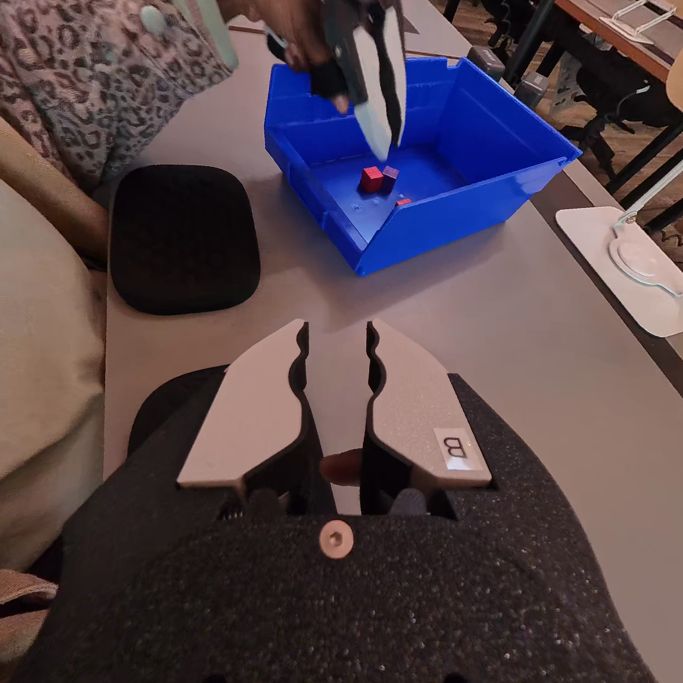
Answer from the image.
Question: Depth order question: does point 37,335 come after the purple cube at pixel 390,174 going away from the camera? Reply YES or NO.
Answer: NO

Question: Depth order question: does point 52,372 come after point 388,409 going away from the camera? Reply YES or NO.
Answer: YES

Question: Depth order question: does point 610,363 come after point 350,434 going away from the camera? Reply YES or NO.
Answer: YES

